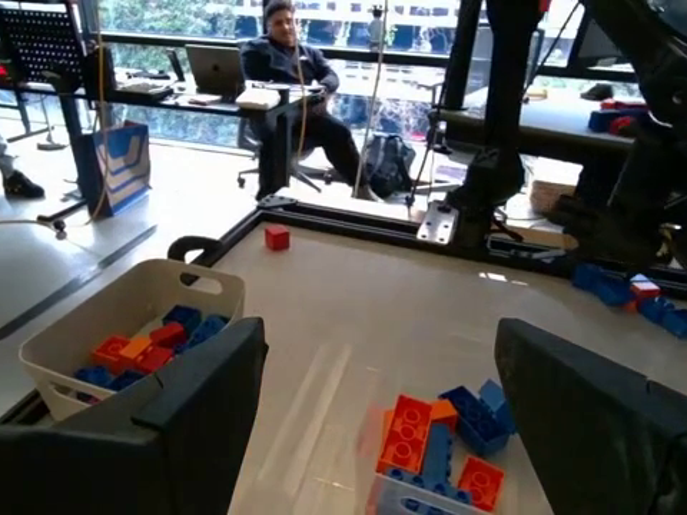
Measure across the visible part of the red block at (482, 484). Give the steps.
Physical size ~ 3.0 cm
Edge pixels: (462, 477), (499, 491)
Size in the image = sqrt((499 - 462)**2 + (491 - 477)**2) = 40 px
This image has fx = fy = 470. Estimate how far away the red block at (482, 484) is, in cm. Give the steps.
Depth = focal length * physical size / size in the image = 470 * 3.0 / 40 = 35.2 cm
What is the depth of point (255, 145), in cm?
237.9
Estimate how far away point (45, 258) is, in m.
2.371
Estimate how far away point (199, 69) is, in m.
2.278
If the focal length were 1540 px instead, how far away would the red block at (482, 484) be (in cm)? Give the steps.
Depth = focal length * physical size / size in the image = 1540 * 3.0 / 40 = 115.5 cm
